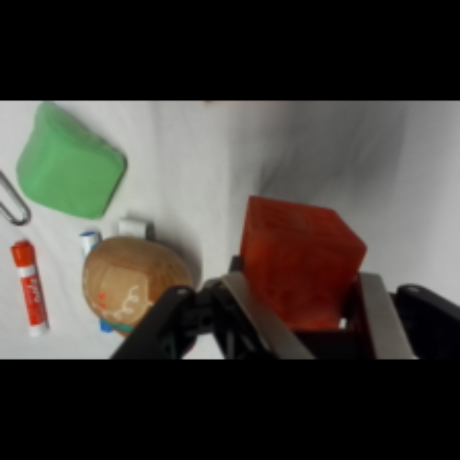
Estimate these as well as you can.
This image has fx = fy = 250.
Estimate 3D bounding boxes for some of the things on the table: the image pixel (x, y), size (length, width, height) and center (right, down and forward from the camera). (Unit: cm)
- green bean bag: [64, 167]; [8.5, 7.9, 4.5]; [-15.1, -5.9, 23.5] cm

